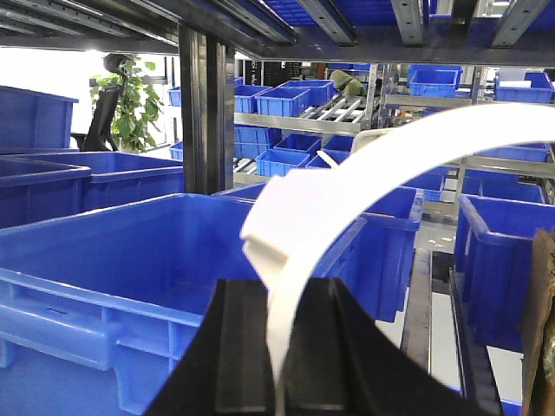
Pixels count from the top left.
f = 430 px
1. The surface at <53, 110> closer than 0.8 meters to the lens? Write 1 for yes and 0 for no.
0
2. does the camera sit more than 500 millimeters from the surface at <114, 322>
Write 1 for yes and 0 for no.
0
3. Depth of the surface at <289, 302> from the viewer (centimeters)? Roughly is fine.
9
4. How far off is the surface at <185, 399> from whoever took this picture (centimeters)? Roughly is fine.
7
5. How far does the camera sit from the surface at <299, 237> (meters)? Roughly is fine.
0.09
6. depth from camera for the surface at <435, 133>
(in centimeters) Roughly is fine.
9
